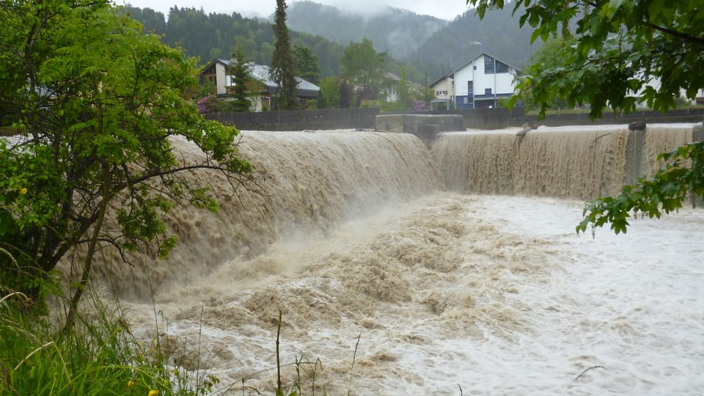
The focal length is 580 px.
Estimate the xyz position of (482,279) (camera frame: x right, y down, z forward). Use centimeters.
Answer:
(172, 108, 764)

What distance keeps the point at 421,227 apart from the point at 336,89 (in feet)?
91.5

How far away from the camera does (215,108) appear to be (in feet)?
90.5

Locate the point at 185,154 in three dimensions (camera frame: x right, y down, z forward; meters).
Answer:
(-2.39, -0.62, 8.30)

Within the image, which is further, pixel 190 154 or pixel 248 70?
pixel 248 70

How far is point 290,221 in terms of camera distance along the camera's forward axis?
9633mm

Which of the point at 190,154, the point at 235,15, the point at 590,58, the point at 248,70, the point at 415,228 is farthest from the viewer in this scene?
the point at 235,15

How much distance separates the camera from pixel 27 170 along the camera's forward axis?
3969 millimetres

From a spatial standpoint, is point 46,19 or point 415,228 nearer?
point 46,19

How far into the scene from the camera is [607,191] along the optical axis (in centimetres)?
1416

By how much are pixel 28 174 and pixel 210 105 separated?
23.3 m

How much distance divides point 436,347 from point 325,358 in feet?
3.53

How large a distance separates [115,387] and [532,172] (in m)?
14.3

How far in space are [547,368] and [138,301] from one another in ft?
14.2

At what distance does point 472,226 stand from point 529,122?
17700 mm

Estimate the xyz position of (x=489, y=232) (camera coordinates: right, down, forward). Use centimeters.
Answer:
(248, 63, 1044)

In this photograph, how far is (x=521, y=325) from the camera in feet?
19.7

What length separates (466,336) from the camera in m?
5.70

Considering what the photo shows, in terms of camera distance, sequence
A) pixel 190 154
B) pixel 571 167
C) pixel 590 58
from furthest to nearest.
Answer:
pixel 571 167, pixel 190 154, pixel 590 58

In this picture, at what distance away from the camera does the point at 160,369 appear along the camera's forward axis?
2.36 meters

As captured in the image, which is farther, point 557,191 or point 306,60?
point 306,60

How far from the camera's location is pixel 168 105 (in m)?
4.34

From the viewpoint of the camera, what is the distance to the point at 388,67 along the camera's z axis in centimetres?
7775
